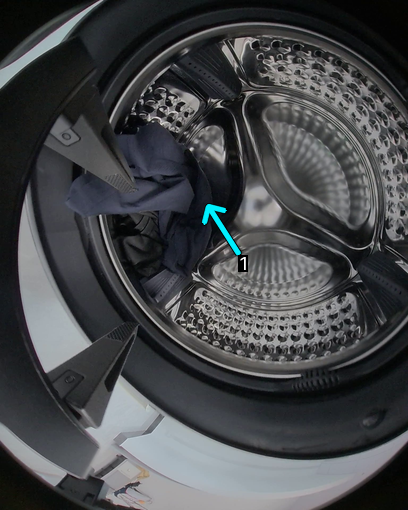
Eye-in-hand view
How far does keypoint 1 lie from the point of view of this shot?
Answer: Roughly 26.4 cm.
